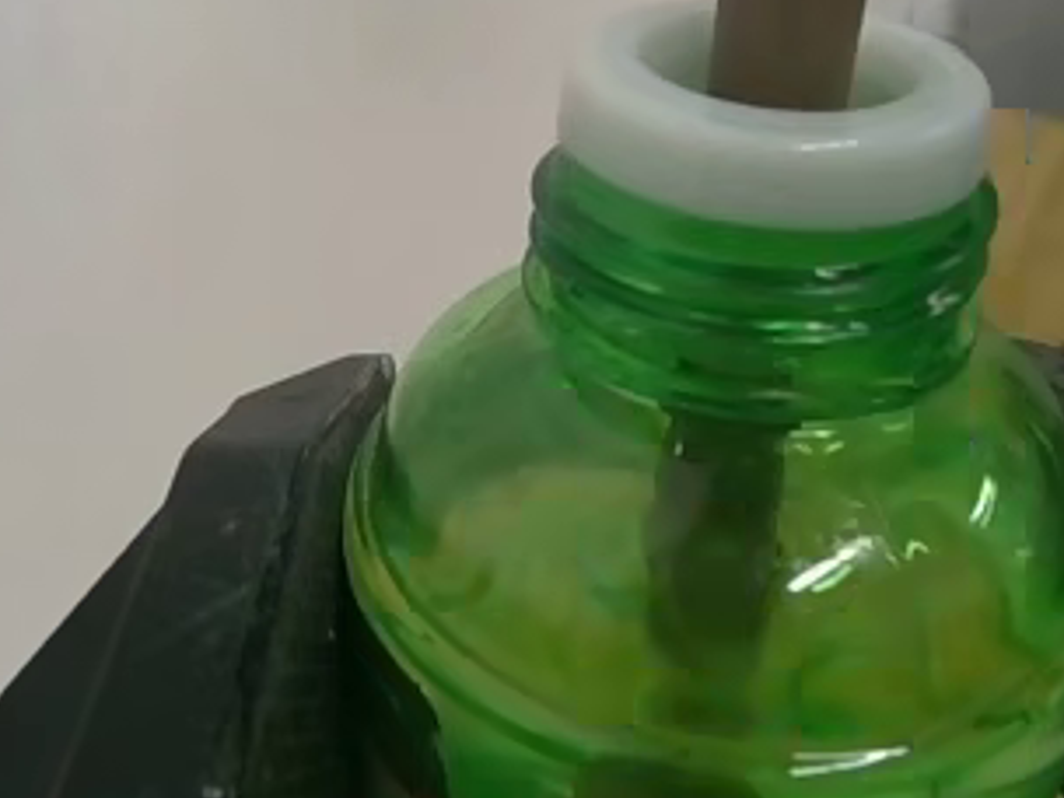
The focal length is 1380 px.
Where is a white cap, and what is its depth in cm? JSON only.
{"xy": [901, 155], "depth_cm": 6.4}
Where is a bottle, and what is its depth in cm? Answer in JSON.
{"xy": [729, 554], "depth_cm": 6.8}
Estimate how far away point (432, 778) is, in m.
0.07
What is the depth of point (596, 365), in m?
0.07
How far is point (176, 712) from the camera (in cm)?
6.1
